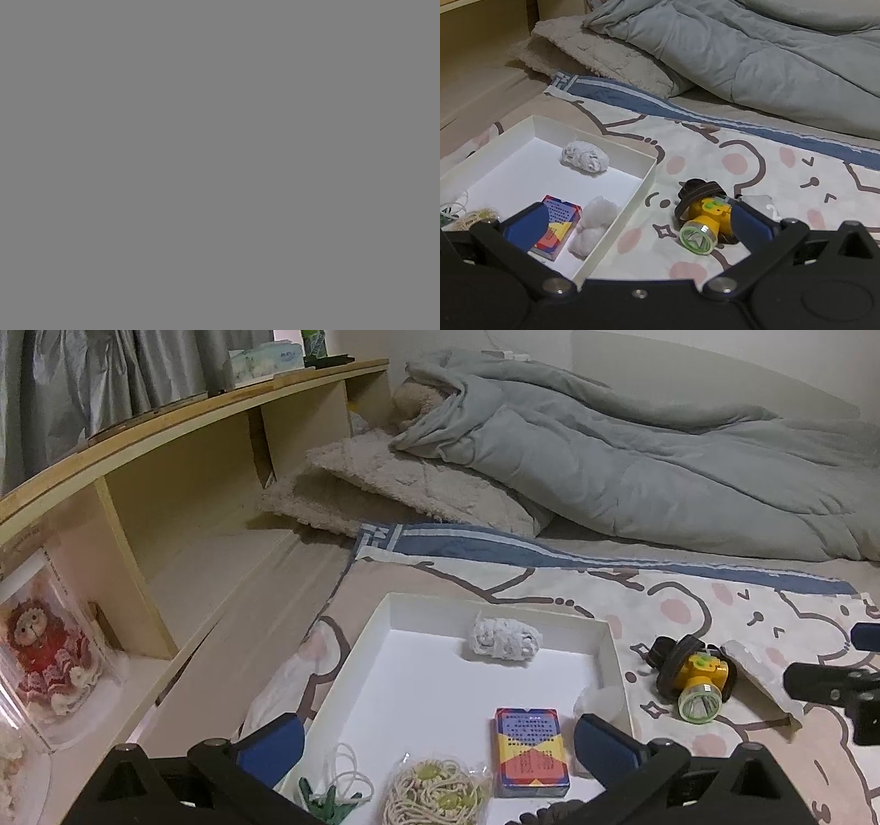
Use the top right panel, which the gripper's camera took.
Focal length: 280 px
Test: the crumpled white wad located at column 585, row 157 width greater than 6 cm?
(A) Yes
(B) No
B
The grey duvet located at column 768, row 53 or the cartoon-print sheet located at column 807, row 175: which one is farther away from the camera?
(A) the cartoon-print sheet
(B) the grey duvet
B
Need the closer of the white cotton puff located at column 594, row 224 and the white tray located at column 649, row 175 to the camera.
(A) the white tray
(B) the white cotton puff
B
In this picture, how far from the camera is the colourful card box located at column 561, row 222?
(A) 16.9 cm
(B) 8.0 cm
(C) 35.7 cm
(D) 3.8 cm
C
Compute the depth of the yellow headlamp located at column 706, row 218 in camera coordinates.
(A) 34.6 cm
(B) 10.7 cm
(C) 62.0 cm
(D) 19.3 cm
A
